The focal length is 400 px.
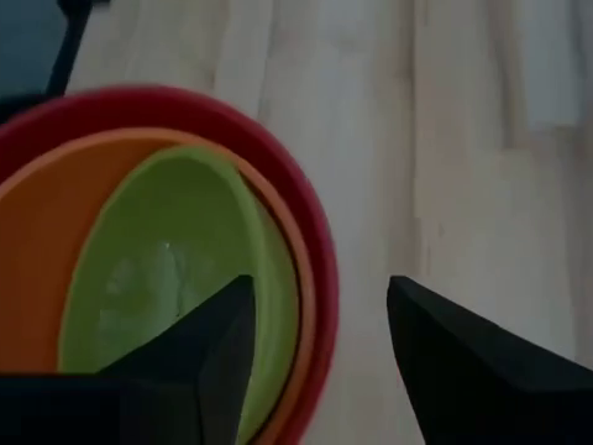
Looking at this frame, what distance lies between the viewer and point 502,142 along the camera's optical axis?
1.148 ft

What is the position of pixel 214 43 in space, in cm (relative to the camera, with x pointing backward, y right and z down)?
(-40.7, -8.4, -18.2)

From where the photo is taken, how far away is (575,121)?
0.35 m

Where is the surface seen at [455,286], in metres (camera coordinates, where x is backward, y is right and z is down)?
(-0.309, 0.120, 0.048)

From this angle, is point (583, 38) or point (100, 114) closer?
point (100, 114)

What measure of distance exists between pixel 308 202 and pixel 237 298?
0.455ft

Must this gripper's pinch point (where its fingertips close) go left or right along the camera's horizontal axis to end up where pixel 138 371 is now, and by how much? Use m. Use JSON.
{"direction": "left", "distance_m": 0.029}

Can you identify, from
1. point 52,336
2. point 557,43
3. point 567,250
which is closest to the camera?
point 52,336

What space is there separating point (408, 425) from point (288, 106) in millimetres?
278

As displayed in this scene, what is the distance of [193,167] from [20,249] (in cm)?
12.4

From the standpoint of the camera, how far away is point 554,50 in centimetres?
38.1

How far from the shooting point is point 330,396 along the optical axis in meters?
0.29

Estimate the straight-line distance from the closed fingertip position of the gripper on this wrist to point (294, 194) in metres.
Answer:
0.12

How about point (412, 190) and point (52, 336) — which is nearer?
point (52, 336)

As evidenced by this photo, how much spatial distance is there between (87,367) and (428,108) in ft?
1.10

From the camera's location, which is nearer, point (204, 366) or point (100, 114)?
point (204, 366)

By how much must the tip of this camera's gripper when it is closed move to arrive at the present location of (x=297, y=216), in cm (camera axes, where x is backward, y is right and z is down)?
(-12.2, -0.6, -2.2)

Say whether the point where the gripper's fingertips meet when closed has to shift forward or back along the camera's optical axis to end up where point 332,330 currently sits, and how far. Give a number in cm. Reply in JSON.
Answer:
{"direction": "forward", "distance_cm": 9.8}

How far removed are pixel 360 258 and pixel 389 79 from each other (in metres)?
0.18

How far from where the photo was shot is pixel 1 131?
246 mm

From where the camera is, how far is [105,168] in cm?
25.7

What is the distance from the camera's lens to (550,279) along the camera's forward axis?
308mm

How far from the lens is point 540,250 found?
1.037 ft

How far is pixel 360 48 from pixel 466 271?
232mm

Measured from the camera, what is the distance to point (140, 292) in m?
0.26

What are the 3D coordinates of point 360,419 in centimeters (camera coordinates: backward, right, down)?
(-28.0, 4.4, 13.7)

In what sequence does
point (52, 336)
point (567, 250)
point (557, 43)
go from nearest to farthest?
point (52, 336) → point (567, 250) → point (557, 43)
